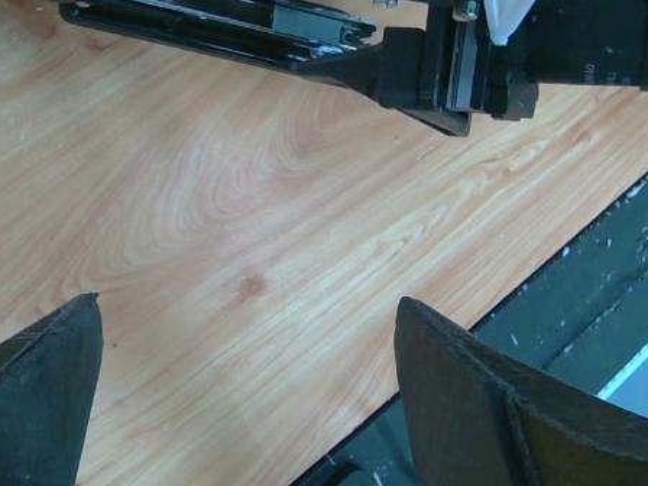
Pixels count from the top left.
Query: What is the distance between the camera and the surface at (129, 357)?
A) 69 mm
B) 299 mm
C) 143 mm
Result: B) 299 mm
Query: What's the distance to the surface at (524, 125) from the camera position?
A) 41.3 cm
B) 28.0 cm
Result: A) 41.3 cm
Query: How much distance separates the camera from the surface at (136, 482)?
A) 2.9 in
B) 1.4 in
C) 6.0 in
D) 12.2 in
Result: D) 12.2 in
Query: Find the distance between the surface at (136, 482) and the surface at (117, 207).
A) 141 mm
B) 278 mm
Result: A) 141 mm
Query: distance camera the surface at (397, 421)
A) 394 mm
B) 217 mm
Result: A) 394 mm
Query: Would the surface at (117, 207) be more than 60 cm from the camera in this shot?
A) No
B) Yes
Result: A) No
